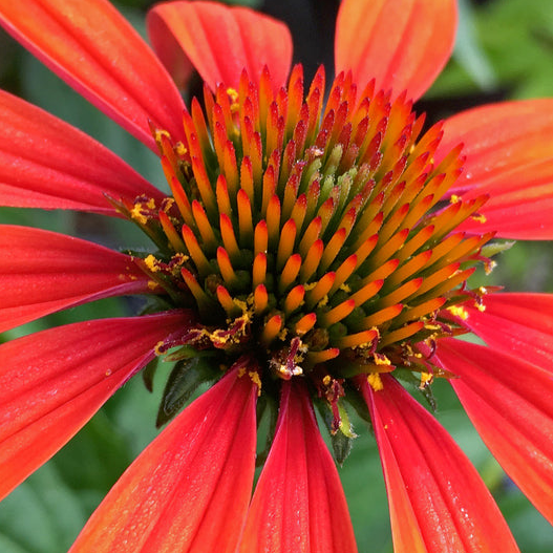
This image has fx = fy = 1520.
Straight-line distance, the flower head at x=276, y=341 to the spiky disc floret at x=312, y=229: 1.1 centimeters.
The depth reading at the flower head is 13.9 centimeters.
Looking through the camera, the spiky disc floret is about 13.7 centimeters away.
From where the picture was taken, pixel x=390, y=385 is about 14.4 centimeters away.
